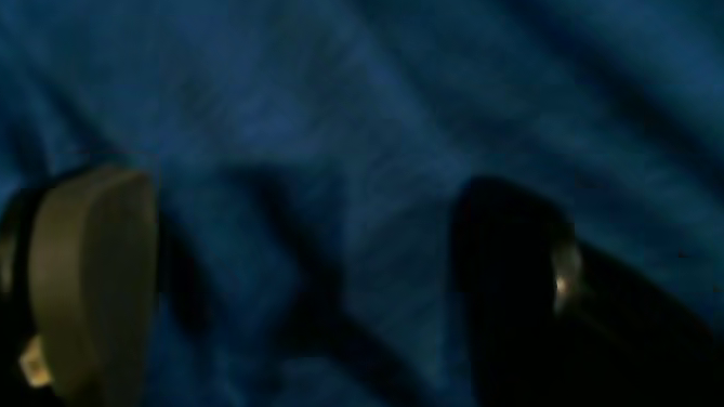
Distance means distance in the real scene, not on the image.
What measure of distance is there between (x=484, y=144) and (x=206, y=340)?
0.071m

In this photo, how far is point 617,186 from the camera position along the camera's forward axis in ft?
0.425

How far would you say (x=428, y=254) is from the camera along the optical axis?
4.57 inches

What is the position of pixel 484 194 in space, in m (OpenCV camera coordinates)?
(0.025, -0.002, 0.128)

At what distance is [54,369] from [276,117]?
2.71 inches

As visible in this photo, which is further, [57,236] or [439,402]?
[439,402]

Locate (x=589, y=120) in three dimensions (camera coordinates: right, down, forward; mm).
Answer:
(46, -16, 129)

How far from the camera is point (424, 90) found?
5.11 inches

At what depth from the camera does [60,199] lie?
0.081 metres

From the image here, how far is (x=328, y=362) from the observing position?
0.385 ft

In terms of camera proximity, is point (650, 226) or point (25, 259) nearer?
point (25, 259)

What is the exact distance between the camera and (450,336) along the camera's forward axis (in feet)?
0.375

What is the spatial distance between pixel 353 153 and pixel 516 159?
0.035m

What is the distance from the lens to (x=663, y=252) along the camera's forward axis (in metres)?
0.129

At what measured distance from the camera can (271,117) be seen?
127mm

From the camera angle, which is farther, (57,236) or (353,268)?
(353,268)

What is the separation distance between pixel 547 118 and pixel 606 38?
0.71 inches

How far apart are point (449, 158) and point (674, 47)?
0.046 m

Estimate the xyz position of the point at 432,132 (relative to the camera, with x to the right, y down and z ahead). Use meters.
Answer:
(0.014, -0.014, 0.129)

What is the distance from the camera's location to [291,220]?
11.4 cm

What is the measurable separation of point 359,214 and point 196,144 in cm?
3.8
